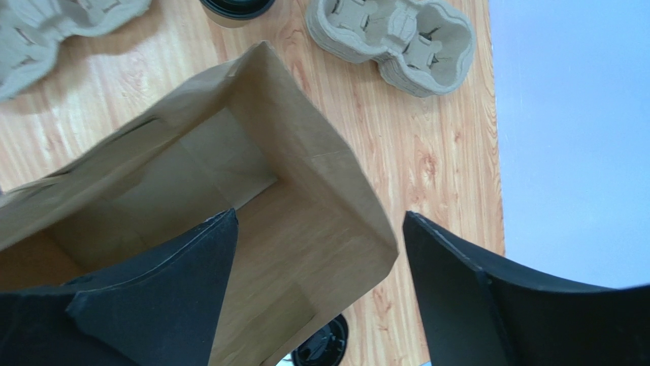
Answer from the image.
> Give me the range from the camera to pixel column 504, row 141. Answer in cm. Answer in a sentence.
Pixel column 504, row 141 is at a depth of 57.2 centimeters.
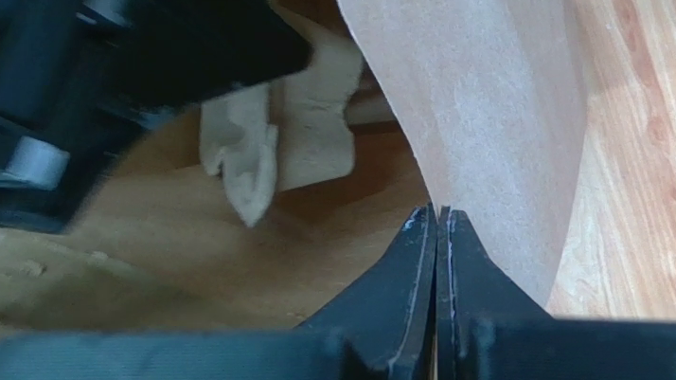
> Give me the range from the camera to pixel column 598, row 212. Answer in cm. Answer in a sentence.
Pixel column 598, row 212 is at a depth of 43.3 centimeters.
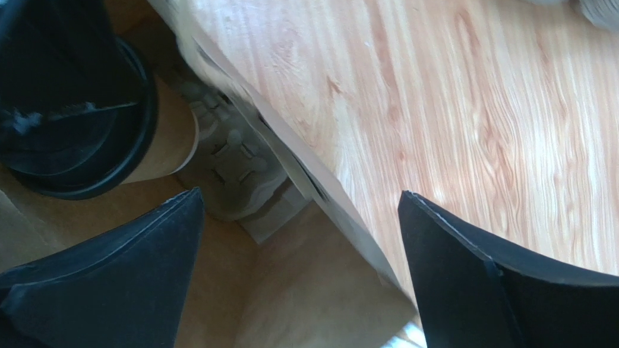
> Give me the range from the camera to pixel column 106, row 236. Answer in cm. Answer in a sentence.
Pixel column 106, row 236 is at a depth of 10.0 centimeters.
